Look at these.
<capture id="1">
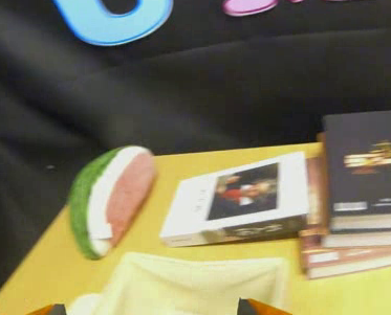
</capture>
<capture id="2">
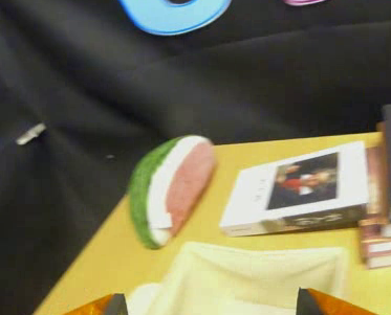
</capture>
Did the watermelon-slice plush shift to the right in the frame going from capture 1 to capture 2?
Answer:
yes
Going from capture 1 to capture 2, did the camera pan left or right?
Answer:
left
